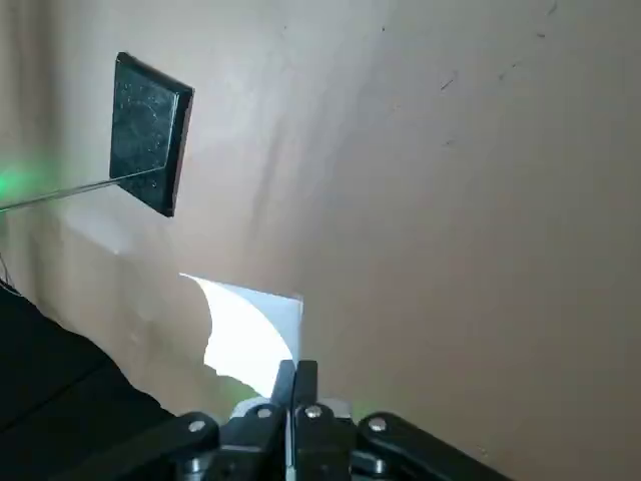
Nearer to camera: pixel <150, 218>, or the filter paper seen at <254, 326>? filter paper seen at <254, 326>
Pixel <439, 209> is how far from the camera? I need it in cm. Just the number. 43.1
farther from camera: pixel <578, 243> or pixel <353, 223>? pixel <353, 223>
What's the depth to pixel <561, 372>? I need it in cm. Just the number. 43.4
